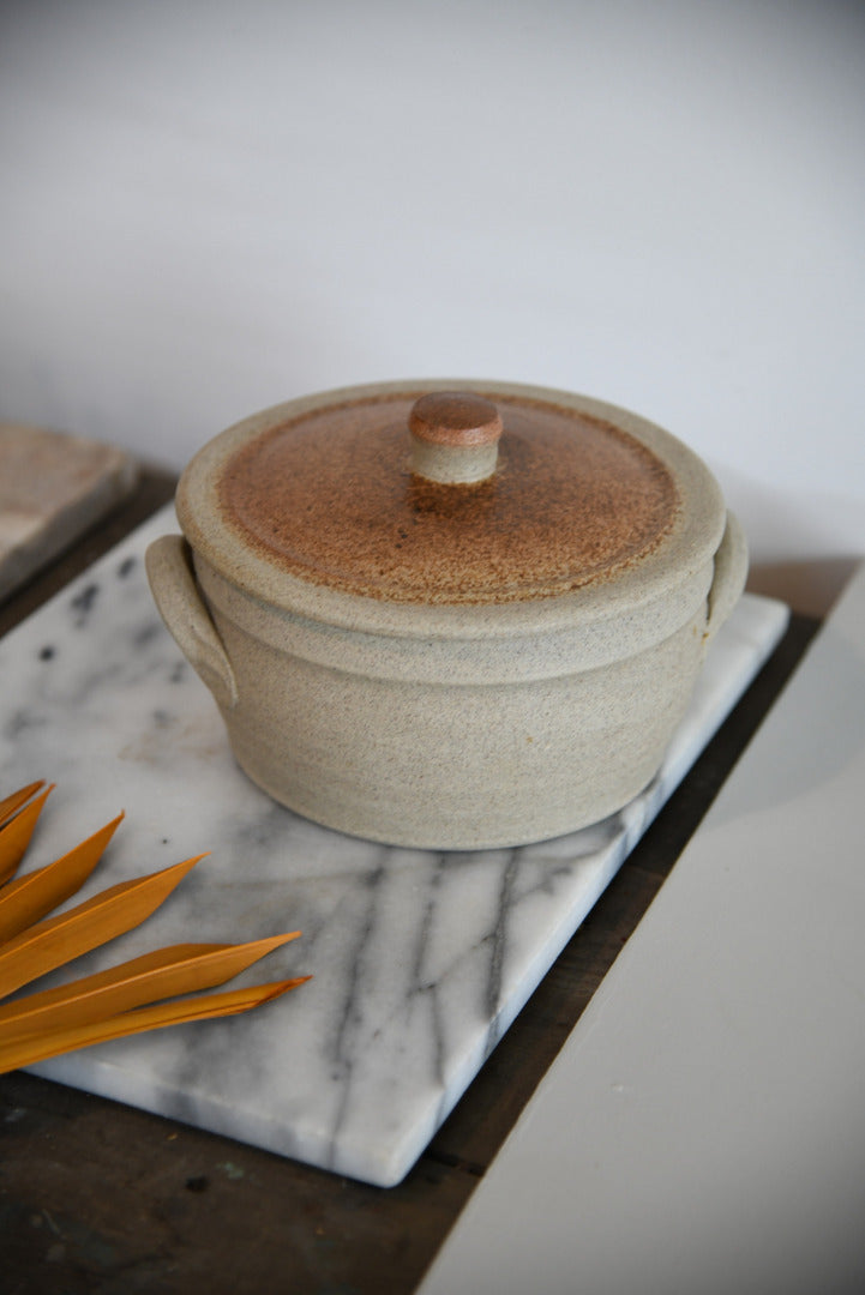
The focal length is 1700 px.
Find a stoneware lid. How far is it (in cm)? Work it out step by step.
Pixel: (450, 506)
Opposite edges: (178, 503), (721, 506)
Size in pixels = √((721 - 178)² + (506 - 503)²) = 543 px
True size ≈ 20.5 cm
Depth = focal length · true size / size in pixels = 1700 · 20.5 / 543 = 64.2 cm
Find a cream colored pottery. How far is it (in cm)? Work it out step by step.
Pixel: (446, 604)
Opposite edges: (157, 595), (727, 610)
Size in pixels = √((727 - 157)² + (610 - 595)²) = 570 px
True size ≈ 21.3 cm
Depth = focal length · true size / size in pixels = 1700 · 21.3 / 570 = 63.5 cm
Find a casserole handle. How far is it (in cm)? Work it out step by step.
Pixel: (190, 615)
Opposite edges: (156, 540), (229, 709)
Size in pixels = √((229 - 156)² + (709 - 540)²) = 184 px
True size ≈ 7.1 cm
Depth = focal length · true size / size in pixels = 1700 · 7.1 / 184 = 65.6 cm
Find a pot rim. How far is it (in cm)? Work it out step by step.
Pixel: (463, 615)
Opposite edges: (180, 526), (720, 537)
Size in pixels = √((720 - 180)² + (537 - 526)²) = 540 px
True size ≈ 19.5 cm
Depth = focal length · true size / size in pixels = 1700 · 19.5 / 540 = 61.4 cm
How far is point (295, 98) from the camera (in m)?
0.866
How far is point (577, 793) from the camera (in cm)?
65.8
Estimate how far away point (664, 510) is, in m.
0.651
